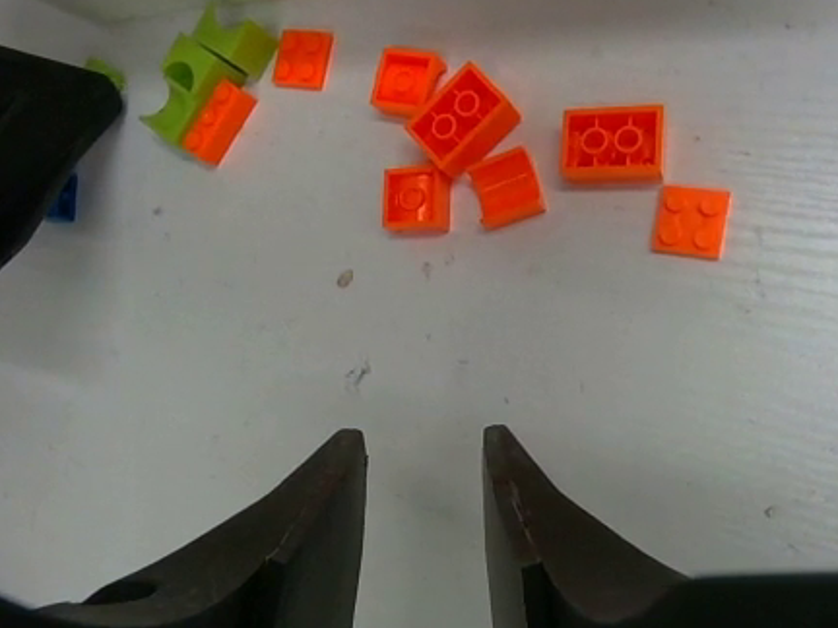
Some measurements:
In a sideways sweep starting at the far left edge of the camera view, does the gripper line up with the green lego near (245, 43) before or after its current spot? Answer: Before
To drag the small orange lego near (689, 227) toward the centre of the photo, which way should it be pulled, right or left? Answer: Left
